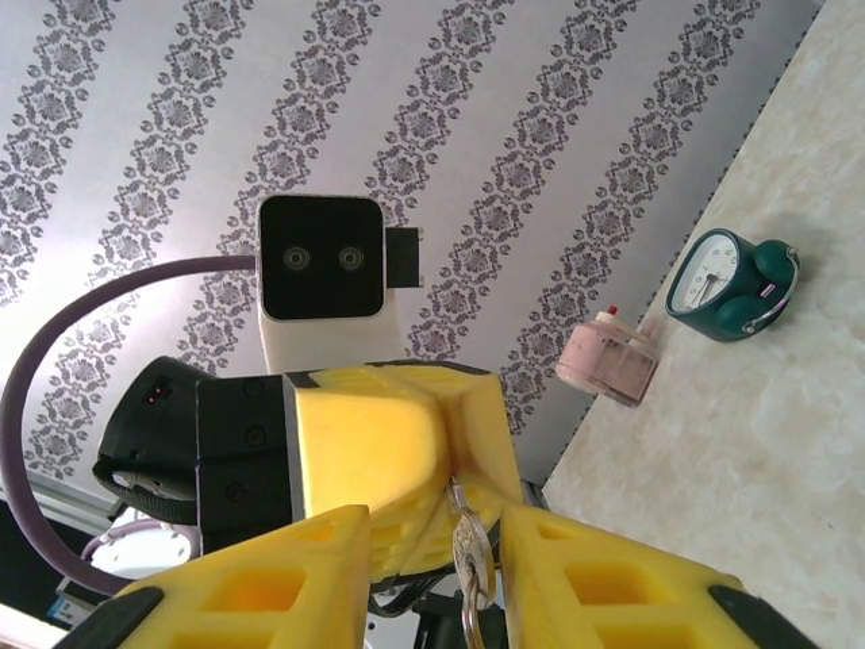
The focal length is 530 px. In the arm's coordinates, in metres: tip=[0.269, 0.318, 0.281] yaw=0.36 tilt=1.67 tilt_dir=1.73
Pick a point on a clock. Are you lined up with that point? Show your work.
Clock: pixel (734, 284)
Spot straight below the gripper: right of the picture
Offset right in the picture ≈ 0.106 m (measured in the arm's xy plane; from this camera angle, the point appears left of the landing spot)
Offset up in the picture ≈ 0.327 m
Picture right, in the arm's axes = (cos(yaw), sin(yaw)) = (cos(0.36), sin(0.36)) = (0.936, 0.352)
Picture up, in the arm's axes = (-sin(yaw), cos(yaw)) = (-0.352, 0.936)
Move = offset right · picture right + offset up · picture up = 0.106 · (0.936, 0.352) + 0.327 · (-0.352, 0.936) = (-0.016, 0.343) m
Target = tip + move = (0.269, 0.318) + (-0.016, 0.343) = (0.253, 0.661) m
Length of the move = √((-0.016)² + 0.343²) = 0.343 m
Lined up (within 0.02 m)? 0.343 ≥ 0.02, so no
